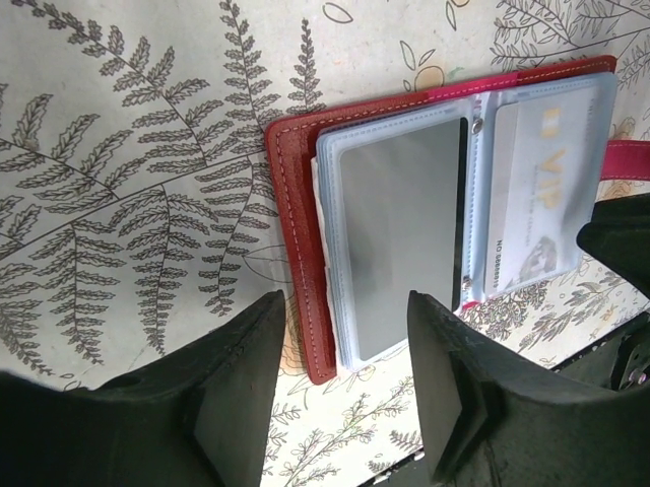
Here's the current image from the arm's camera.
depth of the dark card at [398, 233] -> 15.4 centimetres
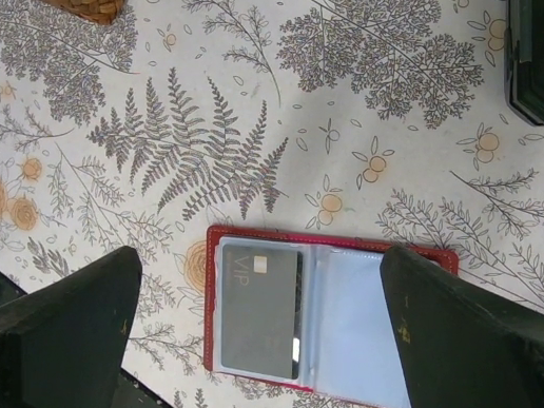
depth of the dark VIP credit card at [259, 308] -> 29.6 centimetres
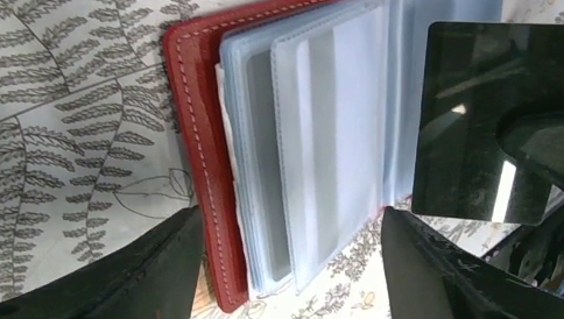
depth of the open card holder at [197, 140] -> 14.6 centimetres
